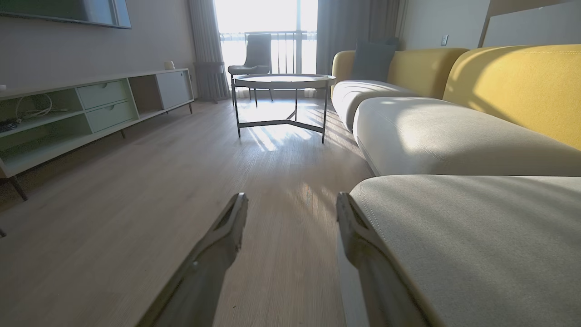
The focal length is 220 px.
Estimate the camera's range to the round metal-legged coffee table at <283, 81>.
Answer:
About 1.5 m from the camera.
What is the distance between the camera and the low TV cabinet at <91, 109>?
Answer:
1.5 m from the camera.
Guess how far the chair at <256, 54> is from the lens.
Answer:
Around 3.4 m.
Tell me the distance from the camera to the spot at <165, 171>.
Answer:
I'd say 1.4 m.
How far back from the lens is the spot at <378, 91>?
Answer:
Approximately 1.7 m.
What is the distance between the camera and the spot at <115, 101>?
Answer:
About 1.6 m.
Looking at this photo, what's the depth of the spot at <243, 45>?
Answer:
Approximately 3.7 m.
